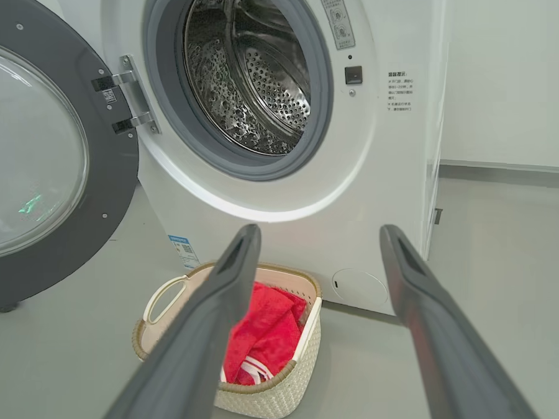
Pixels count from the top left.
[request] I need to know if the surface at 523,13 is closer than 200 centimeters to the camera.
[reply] Yes.
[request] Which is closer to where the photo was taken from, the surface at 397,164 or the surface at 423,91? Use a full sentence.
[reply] Between the surface at 423,91 and the surface at 397,164, the nearer to the camera turns out to be the surface at 423,91.
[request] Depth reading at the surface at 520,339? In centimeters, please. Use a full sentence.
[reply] Measured from the camera, the surface at 520,339 is 52.8 centimeters away.
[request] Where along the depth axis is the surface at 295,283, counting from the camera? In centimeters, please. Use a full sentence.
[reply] Measured from the camera, the surface at 295,283 is 59.4 centimeters away.
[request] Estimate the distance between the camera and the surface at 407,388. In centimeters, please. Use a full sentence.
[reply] In camera coordinates, the surface at 407,388 has a depth of 50.1 centimeters.
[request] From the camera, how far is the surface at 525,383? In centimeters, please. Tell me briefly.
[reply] The scene depth at the surface at 525,383 is 46.0 centimeters.
